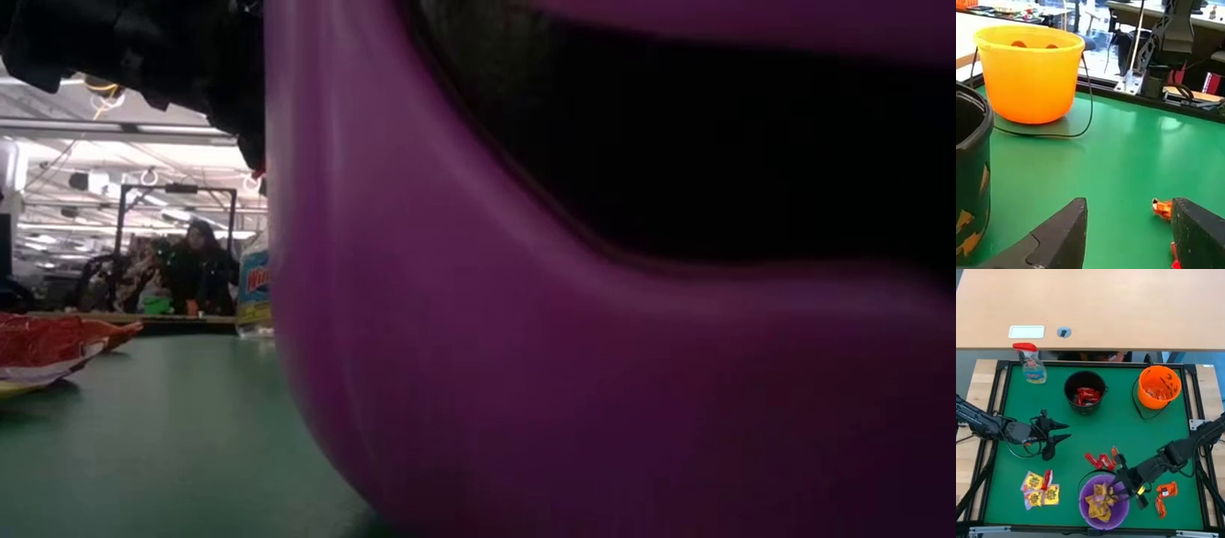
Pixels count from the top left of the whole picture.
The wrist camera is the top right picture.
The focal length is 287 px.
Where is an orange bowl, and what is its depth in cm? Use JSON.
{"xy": [1032, 71], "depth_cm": 41.6}
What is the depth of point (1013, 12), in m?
1.845
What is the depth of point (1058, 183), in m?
0.375
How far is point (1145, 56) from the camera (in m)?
0.584
